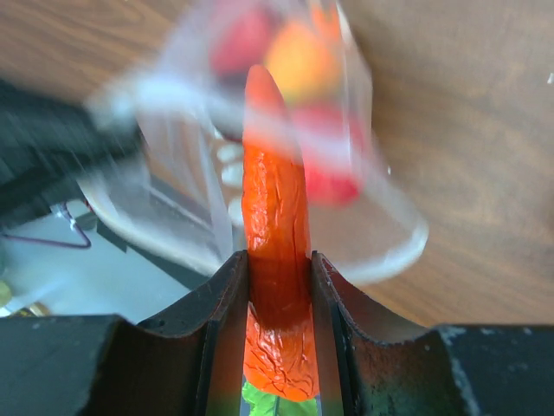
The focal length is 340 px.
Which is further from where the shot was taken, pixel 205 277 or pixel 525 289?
pixel 205 277

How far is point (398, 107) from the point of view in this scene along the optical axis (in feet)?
1.01

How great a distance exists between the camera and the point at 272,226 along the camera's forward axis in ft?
0.44

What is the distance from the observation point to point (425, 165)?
0.32 metres

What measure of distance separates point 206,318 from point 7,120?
0.08m

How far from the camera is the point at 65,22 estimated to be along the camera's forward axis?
0.43 meters

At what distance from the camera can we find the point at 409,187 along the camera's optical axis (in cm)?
33.1

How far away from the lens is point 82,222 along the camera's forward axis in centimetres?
57.5

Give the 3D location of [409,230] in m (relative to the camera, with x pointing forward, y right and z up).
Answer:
(0.348, 0.129, -0.018)

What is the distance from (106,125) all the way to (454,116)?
0.906 ft

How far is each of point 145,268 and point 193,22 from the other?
375 mm

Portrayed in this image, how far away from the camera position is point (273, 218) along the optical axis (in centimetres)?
13.4

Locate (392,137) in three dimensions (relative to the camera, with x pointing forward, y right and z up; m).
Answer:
(0.319, 0.102, 0.071)

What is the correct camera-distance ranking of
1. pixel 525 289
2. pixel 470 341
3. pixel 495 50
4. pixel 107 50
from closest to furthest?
pixel 470 341, pixel 495 50, pixel 525 289, pixel 107 50

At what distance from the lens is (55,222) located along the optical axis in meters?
0.61

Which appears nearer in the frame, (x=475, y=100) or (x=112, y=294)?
(x=475, y=100)

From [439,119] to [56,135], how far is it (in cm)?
28.8

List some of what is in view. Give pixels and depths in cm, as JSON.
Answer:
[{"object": "toy carrot", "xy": [275, 217], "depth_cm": 13.4}]
